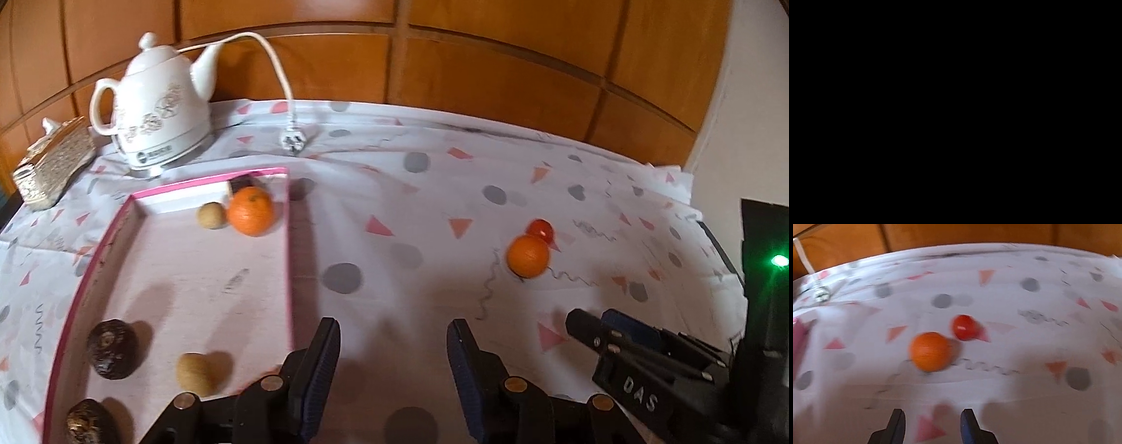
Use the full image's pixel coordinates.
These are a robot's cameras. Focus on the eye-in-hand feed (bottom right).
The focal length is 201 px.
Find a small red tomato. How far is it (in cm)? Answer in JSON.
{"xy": [964, 327], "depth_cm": 20.7}
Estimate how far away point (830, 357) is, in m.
0.226
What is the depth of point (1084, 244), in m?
0.310
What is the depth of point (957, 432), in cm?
14.8
